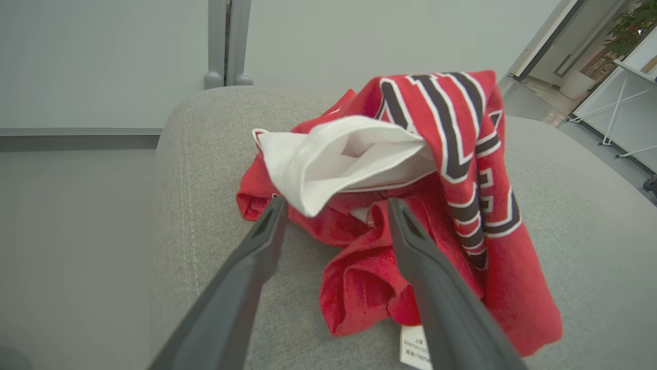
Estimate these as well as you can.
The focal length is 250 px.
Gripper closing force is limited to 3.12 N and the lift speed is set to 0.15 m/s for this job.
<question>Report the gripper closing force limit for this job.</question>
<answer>The gripper closing force is limited to 3.12 N.</answer>
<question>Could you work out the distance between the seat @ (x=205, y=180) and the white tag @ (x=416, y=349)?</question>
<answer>Around 0.221 metres, point to point.</answer>
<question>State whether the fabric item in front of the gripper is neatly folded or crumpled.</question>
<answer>Crumpled in a heap</answer>
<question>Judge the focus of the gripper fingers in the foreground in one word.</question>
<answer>Blurry</answer>
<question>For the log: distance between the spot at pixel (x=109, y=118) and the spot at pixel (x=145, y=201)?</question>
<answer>Looks like 0.214 metres.</answer>
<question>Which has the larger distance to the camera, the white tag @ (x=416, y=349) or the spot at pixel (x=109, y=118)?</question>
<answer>I'd go with the spot at pixel (x=109, y=118).</answer>
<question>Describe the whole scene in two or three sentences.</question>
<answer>A red garment with black and white stripes and a white inner part lies bunched up on a grey upholstered surface. Two dark gripper fingers reach toward it from the bottom of the view. Behind it are pale panels, and a green plant and a white-framed stand are visible at the upper right.</answer>
